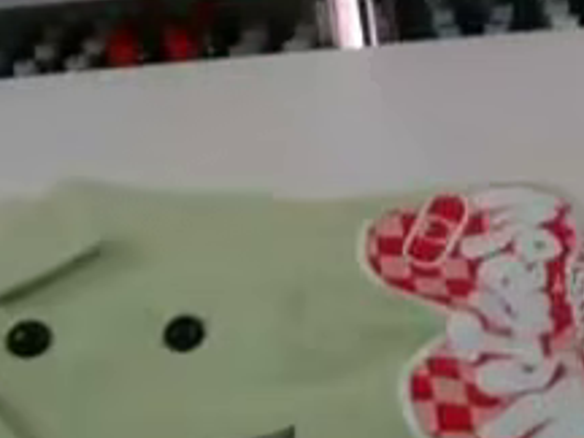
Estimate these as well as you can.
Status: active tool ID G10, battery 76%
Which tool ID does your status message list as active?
The active tool ID is G10.
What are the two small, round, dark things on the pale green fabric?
Buttons
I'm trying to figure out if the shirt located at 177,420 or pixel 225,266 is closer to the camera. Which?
Looking at the shirt located at 177,420 and pixel 225,266, what sits nearer the lens is the shirt located at 177,420.
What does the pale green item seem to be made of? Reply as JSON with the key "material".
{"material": "fabric"}
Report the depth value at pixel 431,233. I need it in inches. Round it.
Pixel 431,233 is at a depth of 14 inches.
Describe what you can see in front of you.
A pale green garment with dark buttons and a red-and-white checkered design lies on a plain light surface. Along the top edge there is a dark, blurry background with some red and grey spots and a shiny metallic upright piece.
